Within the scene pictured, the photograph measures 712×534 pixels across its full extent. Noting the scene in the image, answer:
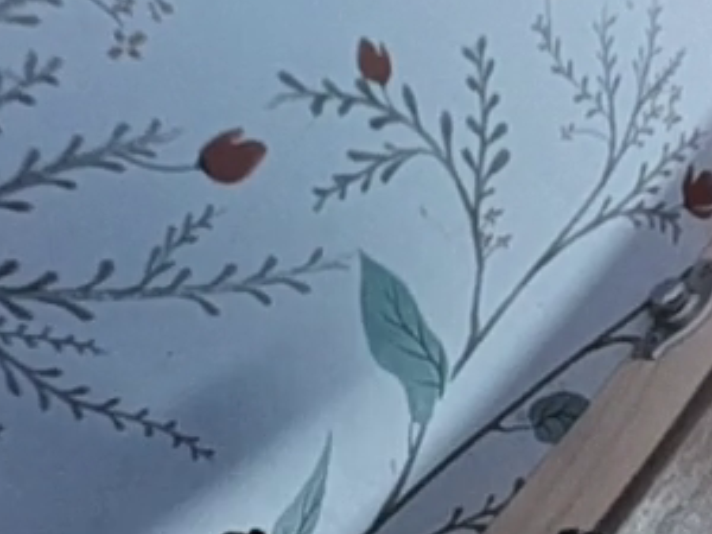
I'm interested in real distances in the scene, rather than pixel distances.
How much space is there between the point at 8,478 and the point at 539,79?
108mm

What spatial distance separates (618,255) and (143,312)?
0.086 meters

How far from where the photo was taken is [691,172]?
0.504 ft

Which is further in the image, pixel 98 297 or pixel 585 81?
pixel 585 81

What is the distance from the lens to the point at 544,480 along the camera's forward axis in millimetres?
136

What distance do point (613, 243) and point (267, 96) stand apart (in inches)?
2.78

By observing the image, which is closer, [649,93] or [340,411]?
[340,411]

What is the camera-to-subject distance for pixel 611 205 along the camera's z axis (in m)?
0.145

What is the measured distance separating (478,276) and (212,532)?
59 mm

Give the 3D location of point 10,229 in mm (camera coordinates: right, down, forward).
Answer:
(-47, -4, 104)

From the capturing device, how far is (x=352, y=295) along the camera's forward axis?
125 mm

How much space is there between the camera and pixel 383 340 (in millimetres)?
127

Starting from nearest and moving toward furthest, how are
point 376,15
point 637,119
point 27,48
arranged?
point 27,48 → point 376,15 → point 637,119

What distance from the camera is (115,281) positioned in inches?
4.34

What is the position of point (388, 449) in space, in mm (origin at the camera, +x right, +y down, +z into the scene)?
(5, 29, 128)

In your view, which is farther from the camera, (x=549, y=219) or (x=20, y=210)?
(x=549, y=219)

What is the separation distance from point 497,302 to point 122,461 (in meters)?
0.066

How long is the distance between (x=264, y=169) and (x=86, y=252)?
0.094 ft

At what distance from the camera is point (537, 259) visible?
0.139 meters

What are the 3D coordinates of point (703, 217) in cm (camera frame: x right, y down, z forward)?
(7.1, -0.9, 15.6)

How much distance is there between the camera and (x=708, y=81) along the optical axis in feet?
0.510

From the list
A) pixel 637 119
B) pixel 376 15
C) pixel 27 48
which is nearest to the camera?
pixel 27 48

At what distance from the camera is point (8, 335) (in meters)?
0.104
